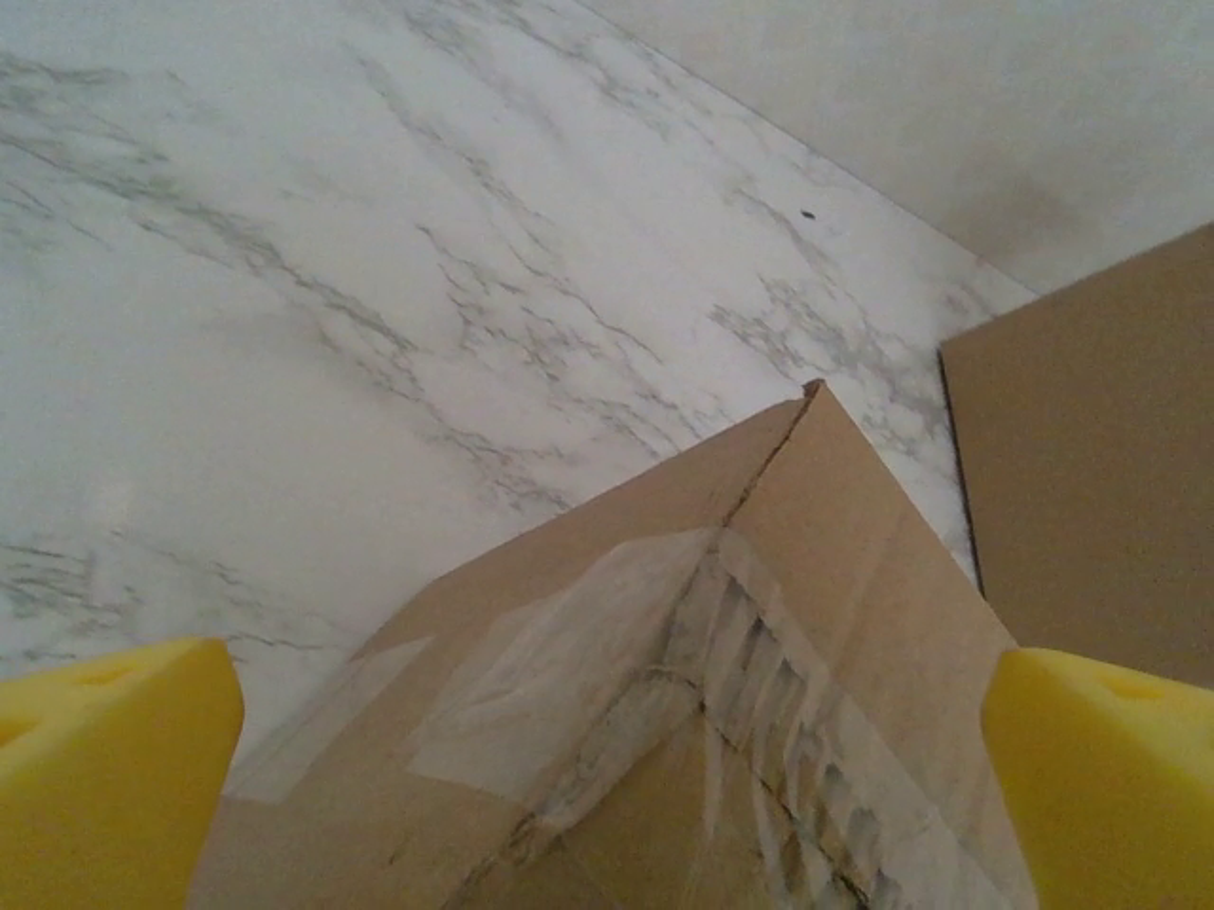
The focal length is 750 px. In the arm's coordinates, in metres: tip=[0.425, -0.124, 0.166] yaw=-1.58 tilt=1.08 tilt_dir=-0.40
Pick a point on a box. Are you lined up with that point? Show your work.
Box: pixel (702, 692)
Where the gripper would land, going straight down: (611, 683)
Error right in the picture ≈ 0.004 m
Error up in the picture ≈ -0.002 m
Picture right, in the arm's axes = (cos(yaw), sin(yaw)) = (cos(-1.58), sin(-1.58)) = (-0.009, -1.000)
Picture up, in the arm's axes = (-sin(yaw), cos(yaw)) = (1.000, -0.009)
Move = error right * picture right + error up * picture up = 0.004 * (-0.009, -1.000) + (-0.002) * (1.000, -0.009) = (-0.002, -0.004) m
Goal = tip + move = (0.425, -0.124) + (-0.002, -0.004) = (0.423, -0.128) m
Length of the move = sqrt((-0.002)^2 + (-0.004)^2) = 0.004 m
Lined up (within 0.02 m)? 0.004 < 0.02, so yes
